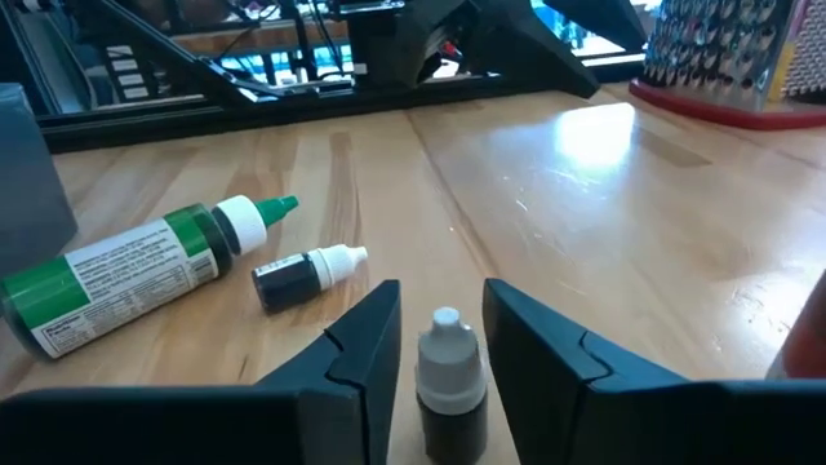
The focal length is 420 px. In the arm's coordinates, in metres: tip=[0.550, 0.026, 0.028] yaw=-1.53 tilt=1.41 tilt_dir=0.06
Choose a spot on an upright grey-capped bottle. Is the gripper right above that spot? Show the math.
Upright grey-capped bottle: pixel (451, 376)
Where the gripper would land: (459, 406)
Offset right in the picture ≈ -0.003 m
Offset up in the picture ≈ -0.019 m (measured parallel to the ground, though from here the point appears above the landing spot)
Picture right, in the arm's axes = (cos(yaw), sin(yaw)) = (cos(-1.53), sin(-1.53)) = (0.041, -0.999)
Picture up, in the arm's axes = (-sin(yaw), cos(yaw)) = (0.999, 0.041)
Move = offset right × picture right + offset up × picture up = -0.003 × (0.041, -0.999) + (-0.019) × (0.999, 0.041) = (-0.019, 0.002) m
Target = tip + move = (0.550, 0.026) + (-0.019, 0.002) = (0.531, 0.028) m
Length of the move = √((-0.019)² + 0.002²) = 0.019 m
Lined up (within 0.02 m)? 0.019 < 0.02, so yes
